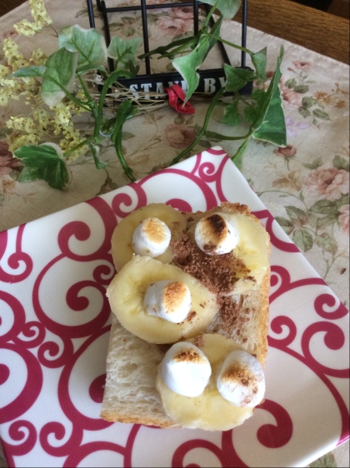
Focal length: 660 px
In this image, is the toasted marshmallow at (242, 380) narrower than 3cm? Reply YES or NO. YES.
In this image, is the banana slice at (136, 309) narrower than 6.2cm? Reply YES or NO. YES.
In this image, is the toast slice at (147, 356) narrower than 4cm? Reply YES or NO. NO.
What's the range from the camera to the toasted marshmallow at (242, 380)? I need it in cm. Digits only. 25.0
What is the distance between the camera and the toast slice at (147, 356)? I need it in cm. Digits only. 27.5
Between the toast slice at (147, 356) and the toasted marshmallow at (242, 380), what's the distance? I need it in cm. Digits only. 4.4
